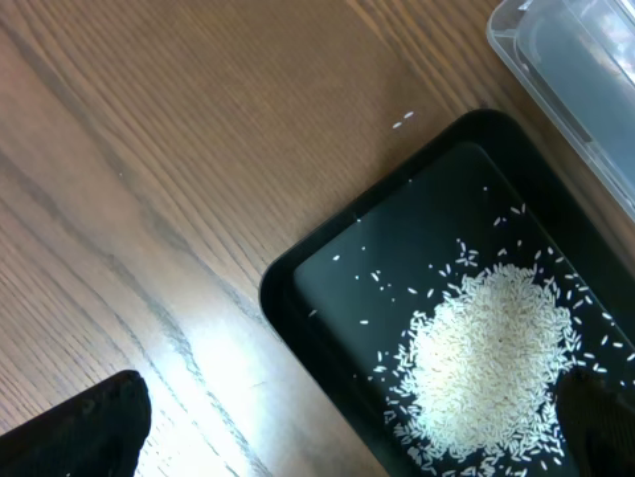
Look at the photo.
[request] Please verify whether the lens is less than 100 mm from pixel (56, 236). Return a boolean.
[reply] False
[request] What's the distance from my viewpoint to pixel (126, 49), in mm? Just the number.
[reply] 299
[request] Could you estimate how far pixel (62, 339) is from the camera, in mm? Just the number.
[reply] 296
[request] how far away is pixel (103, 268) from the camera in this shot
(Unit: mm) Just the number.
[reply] 296
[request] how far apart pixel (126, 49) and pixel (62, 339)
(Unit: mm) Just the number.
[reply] 199
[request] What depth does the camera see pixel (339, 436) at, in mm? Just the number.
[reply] 286
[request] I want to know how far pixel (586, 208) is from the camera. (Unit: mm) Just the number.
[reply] 281
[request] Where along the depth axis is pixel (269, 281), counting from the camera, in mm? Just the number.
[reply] 270
